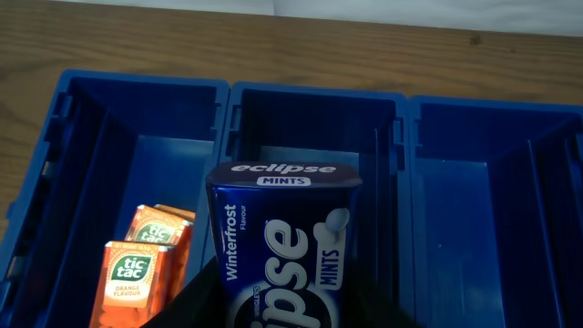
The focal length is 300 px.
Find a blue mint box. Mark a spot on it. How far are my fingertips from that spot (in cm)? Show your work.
Where the fingertips would meet: pixel (290, 258), depth ≈ 9.9 cm
Blue mint box: pixel (287, 246), depth ≈ 6.5 cm
Ahead = object depth - fingertip depth = 6.5 - 9.9 = -3.4 cm
Right of the fingertips ≈ -0.1 cm
Down from the fingertips ≈ -1.3 cm
Distance = √(ahead² + right² + down²) = √((-3.4)² + (-0.1)² + (-1.3)²) = 3.6 cm
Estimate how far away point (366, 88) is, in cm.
26.2
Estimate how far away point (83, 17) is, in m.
0.285
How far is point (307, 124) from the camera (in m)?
0.198
